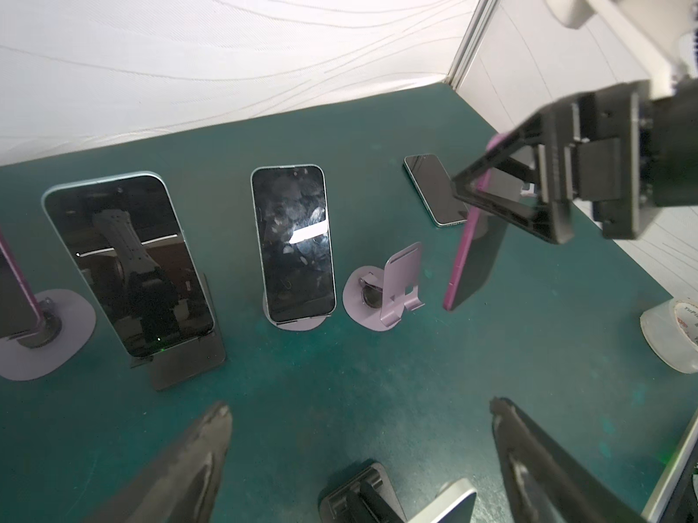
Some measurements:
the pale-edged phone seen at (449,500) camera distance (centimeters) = 15.0
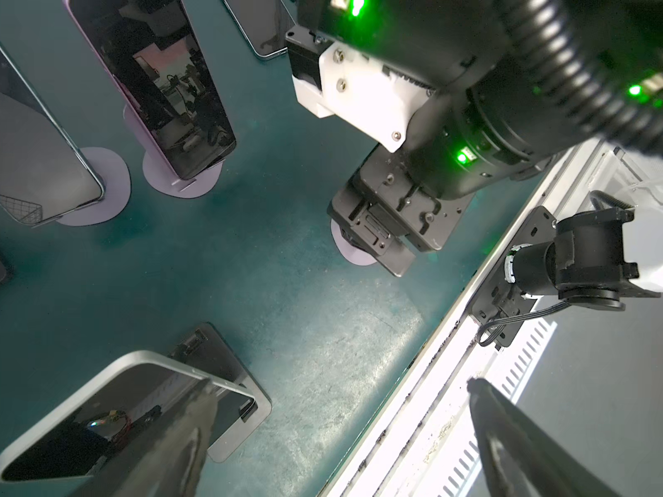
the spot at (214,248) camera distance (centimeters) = 32.4
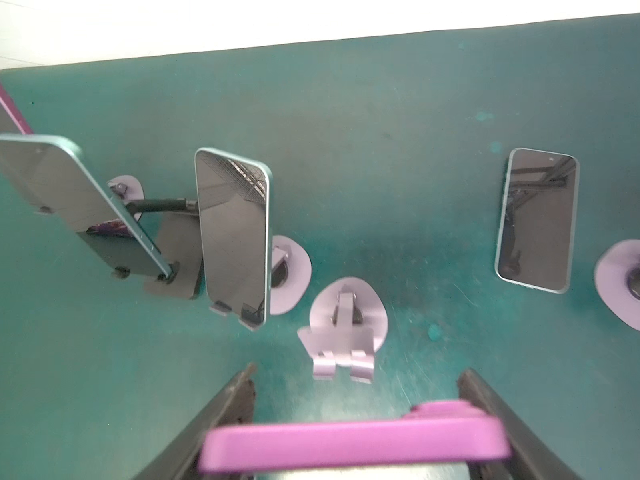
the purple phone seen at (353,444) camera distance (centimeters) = 5.6
